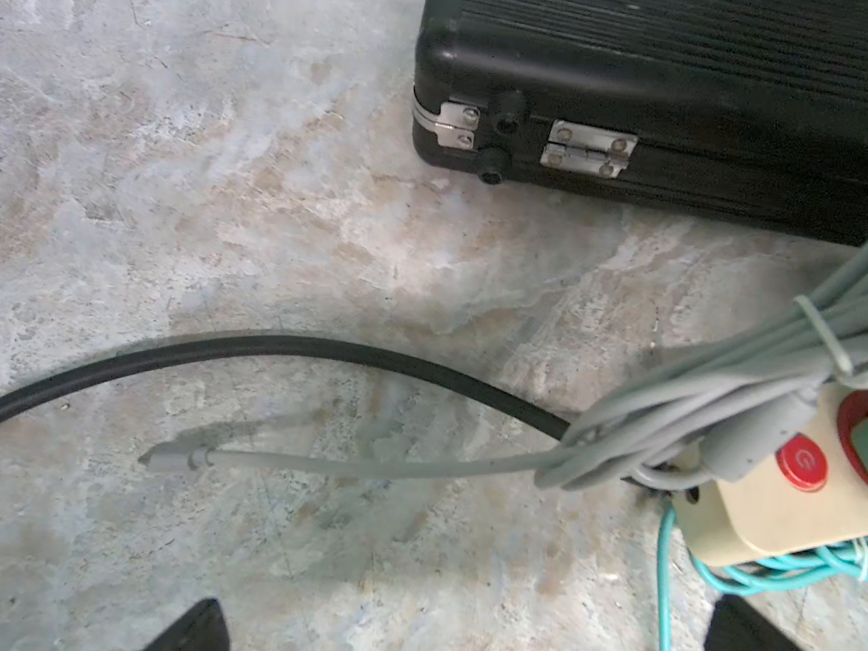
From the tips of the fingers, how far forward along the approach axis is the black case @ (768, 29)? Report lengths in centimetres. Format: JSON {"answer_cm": 15.2}
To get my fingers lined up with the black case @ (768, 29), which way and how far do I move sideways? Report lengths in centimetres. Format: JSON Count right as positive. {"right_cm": 11.3}
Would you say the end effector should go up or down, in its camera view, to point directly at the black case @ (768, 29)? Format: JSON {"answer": "up"}
